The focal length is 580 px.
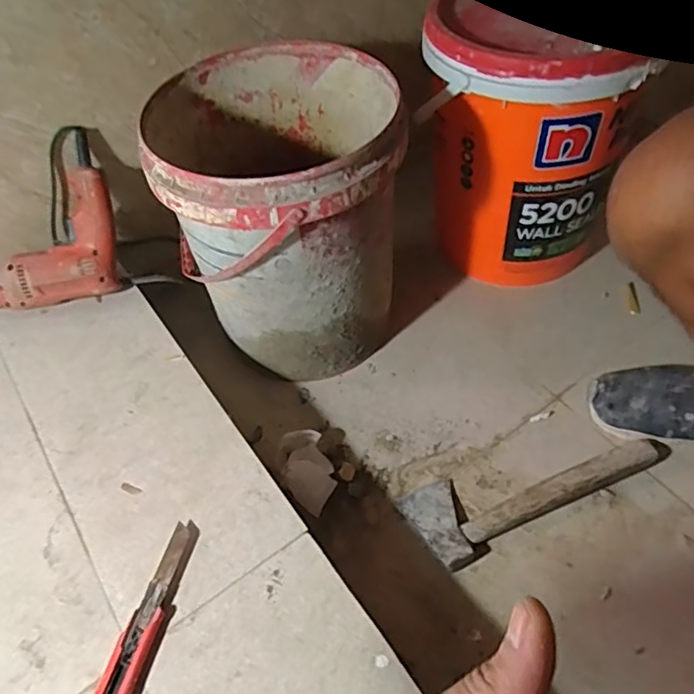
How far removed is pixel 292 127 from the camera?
0.877 m

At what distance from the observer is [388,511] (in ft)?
2.442

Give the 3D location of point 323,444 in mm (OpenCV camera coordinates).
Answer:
(-32, 133, 797)

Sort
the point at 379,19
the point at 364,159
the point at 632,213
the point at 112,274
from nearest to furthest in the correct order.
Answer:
the point at 632,213 < the point at 364,159 < the point at 112,274 < the point at 379,19

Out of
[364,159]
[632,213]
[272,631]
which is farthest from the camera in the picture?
[364,159]

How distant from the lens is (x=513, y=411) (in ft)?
2.695

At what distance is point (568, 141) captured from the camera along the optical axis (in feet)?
2.479

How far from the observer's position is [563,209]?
0.845m

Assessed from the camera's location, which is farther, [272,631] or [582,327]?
[582,327]

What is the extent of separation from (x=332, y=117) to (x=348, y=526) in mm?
568

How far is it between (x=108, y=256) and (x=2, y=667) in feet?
1.698

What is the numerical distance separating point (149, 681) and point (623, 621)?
494mm

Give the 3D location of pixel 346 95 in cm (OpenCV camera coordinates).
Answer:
(-0.1, -34.7, 80.4)

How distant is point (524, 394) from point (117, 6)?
29.80 inches

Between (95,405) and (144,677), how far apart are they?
333 millimetres

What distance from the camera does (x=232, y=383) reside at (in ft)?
2.935

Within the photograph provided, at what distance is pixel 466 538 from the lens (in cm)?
68.8

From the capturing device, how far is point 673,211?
0.445m

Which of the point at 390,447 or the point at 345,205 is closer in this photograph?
the point at 345,205

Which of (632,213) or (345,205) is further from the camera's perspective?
(345,205)

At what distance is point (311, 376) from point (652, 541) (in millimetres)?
490

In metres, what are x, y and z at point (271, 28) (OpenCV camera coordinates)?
(-0.114, -0.481, 0.884)

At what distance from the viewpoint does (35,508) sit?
2.130 ft
